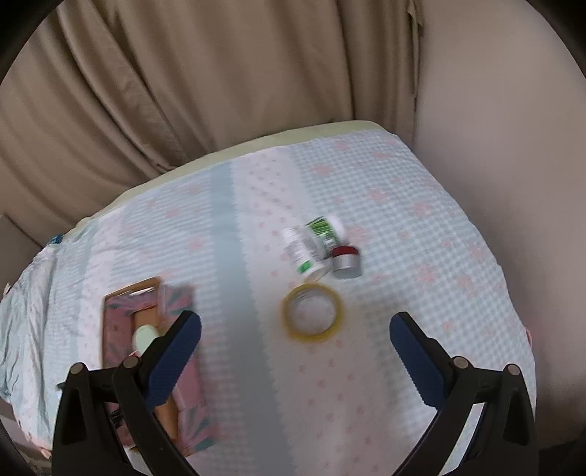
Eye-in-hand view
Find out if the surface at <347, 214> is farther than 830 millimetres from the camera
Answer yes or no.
no
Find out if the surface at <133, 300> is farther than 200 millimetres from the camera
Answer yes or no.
yes
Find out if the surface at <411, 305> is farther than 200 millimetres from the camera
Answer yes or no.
yes
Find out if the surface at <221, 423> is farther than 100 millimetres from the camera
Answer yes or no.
yes
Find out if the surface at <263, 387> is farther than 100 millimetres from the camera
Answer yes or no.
yes
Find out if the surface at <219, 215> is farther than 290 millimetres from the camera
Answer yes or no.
yes
